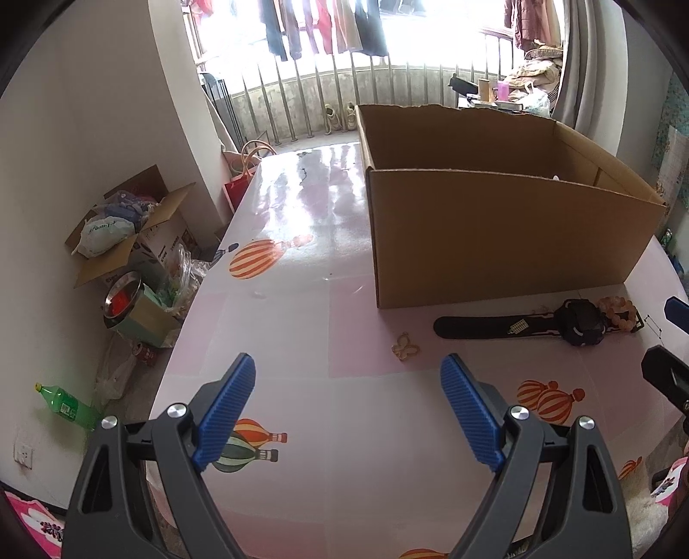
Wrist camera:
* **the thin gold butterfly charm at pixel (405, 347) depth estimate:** 167 millimetres
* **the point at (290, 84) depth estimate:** 1515 millimetres
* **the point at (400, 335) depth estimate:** 173 millimetres
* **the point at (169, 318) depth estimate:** 695 millimetres
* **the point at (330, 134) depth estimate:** 1833 millimetres
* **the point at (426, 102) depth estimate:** 1638 millimetres
